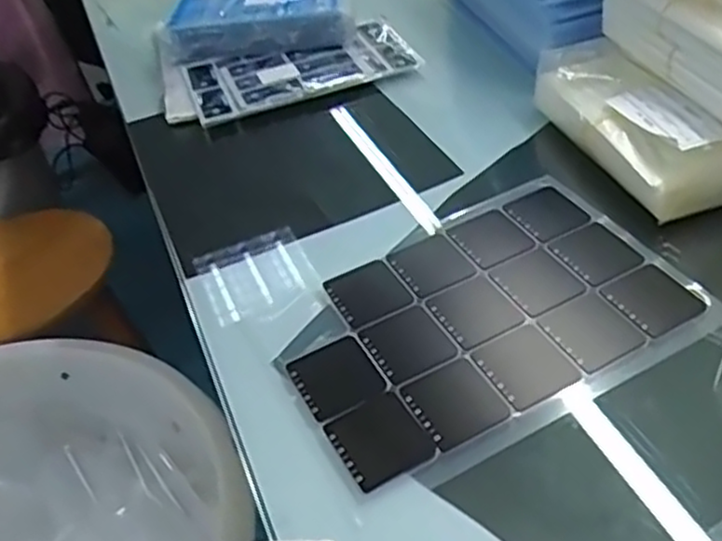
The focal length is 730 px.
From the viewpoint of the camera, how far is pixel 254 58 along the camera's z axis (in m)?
0.797

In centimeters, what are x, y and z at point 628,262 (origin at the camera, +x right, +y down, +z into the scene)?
(19.1, -0.6, 50.9)

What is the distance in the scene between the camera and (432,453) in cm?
41.9

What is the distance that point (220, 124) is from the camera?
2.362 ft

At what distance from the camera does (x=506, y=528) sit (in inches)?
15.34

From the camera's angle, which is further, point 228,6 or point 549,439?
point 228,6

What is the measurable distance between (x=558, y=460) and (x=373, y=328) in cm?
15.4

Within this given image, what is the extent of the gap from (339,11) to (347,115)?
119 mm

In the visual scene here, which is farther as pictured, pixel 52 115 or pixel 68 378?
pixel 52 115

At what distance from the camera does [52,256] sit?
120.7 cm

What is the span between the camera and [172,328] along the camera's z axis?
1.614 meters

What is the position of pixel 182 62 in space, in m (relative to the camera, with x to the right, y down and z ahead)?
(-0.188, -0.220, 0.797)

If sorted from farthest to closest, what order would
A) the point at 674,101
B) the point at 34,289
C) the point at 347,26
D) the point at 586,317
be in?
the point at 34,289 → the point at 347,26 → the point at 674,101 → the point at 586,317

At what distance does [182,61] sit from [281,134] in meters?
0.150

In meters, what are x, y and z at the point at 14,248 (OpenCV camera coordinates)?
(-0.534, -0.034, 1.185)

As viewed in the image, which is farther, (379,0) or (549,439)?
(379,0)

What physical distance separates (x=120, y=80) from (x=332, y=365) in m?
0.496

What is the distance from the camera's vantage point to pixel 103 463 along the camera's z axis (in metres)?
0.824

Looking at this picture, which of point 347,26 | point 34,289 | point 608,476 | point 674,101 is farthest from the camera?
point 34,289

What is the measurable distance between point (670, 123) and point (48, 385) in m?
0.688

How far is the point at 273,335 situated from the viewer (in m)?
0.507

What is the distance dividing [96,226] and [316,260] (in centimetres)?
71.4

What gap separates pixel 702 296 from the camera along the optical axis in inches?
18.80
